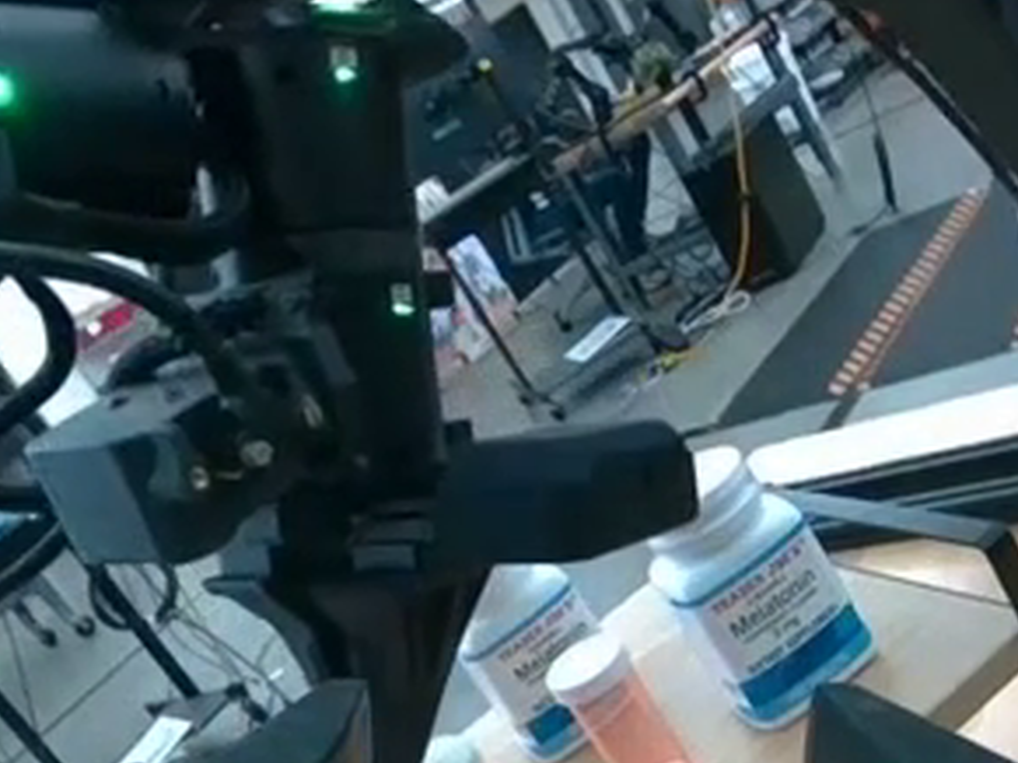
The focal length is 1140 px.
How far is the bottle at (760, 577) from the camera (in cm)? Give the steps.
Real size ≈ 5.1 cm
Endpoints: (683, 629), (817, 540)
Size in the image = √((817 - 683)² + (629 - 540)²) = 161 px
Depth = focal length × real size / size in the image = 1140 × 5.1 / 161 = 36.1 cm
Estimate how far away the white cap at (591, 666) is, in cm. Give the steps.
Real size ≈ 2.5 cm
Endpoints: (550, 690), (623, 649)
Size in the image = √((623 - 550)² + (690 - 649)²) = 84 px
Depth = focal length × real size / size in the image = 1140 × 2.5 / 84 = 33.9 cm
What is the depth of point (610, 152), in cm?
442.5
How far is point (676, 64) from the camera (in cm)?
449.3
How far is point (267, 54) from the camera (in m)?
0.279
